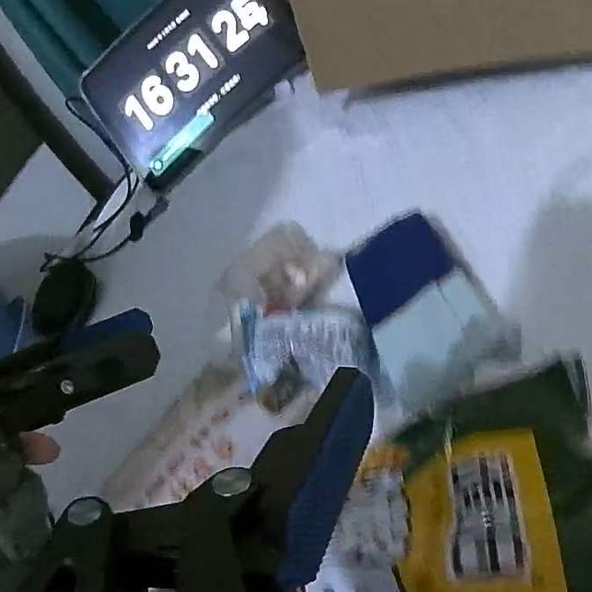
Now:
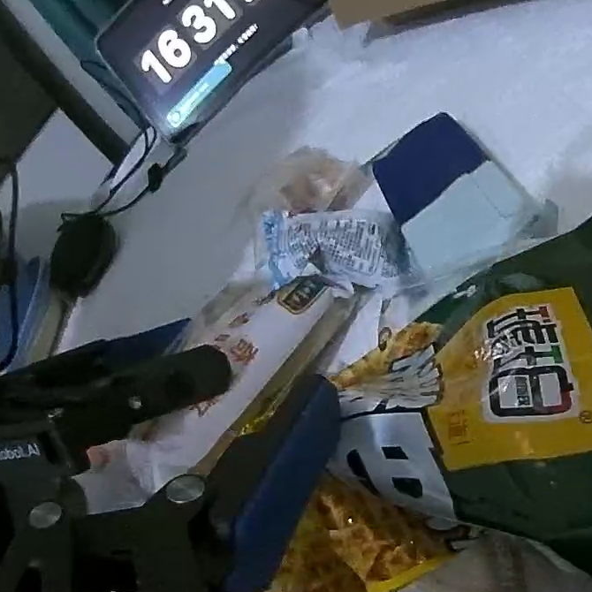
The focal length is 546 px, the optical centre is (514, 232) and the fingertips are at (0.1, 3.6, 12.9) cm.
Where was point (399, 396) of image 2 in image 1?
[371, 539]
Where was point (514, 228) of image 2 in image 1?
[481, 347]
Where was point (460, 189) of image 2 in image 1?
[429, 298]
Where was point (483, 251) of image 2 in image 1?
[449, 370]
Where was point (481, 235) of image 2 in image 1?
[447, 353]
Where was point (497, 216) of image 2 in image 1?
[465, 331]
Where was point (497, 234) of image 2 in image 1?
[462, 355]
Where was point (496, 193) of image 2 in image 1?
[463, 307]
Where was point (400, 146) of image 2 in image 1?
[373, 244]
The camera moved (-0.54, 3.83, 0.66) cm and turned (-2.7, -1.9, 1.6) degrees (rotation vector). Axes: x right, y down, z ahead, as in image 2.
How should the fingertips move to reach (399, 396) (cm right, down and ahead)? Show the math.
Same point in image 1: (371, 539)
Lens distortion: too large to triangulate
Depth by eye ~ 11.9 cm
Right of the camera ~ -2.6 cm
Down from the camera ~ 3.8 cm
From the fingertips = (right, down, depth) - fingertips = (-2.6, 3.8, 11.9) - (0.1, 3.6, 12.9) = (-2.7, 0.2, -1.0) cm
If I closed now, would that point be between the fingertips? maybe
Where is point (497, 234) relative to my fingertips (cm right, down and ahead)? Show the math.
Same point in image 1: (462, 355)
Lens distortion: small
With the camera's turn undone = (462, 355) rotated by (2.7, 1.9, -1.6) degrees = (484, 329)
Shift in y = 329 - 234 = 95 px
Pixels from centre = 329 - 232 = 97 px
Depth = (focal length * move down - pixels from centre * move ahead) / shift = (546 * 3.83 - 97 * 0.66) / 95 = (2091.18 - 64.02) / 95 = 2027.16 / 95 = 21.3 cm
Right of the camera = (x - centre x) * depth / focal length = (497 - 514) * 21.3 / 546 = -0.7 cm
Down from the camera = (y - centre y) * depth / focal length = (234 - 232) * 21.3 / 546 = 0.1 cm
From the fingertips = (right, down, depth) - fingertips = (-0.7, 0.1, 21.3) - (0.1, 3.6, 12.9) = (-0.8, -3.5, 8.4) cm
If I closed now, would that point be between the fingertips? no
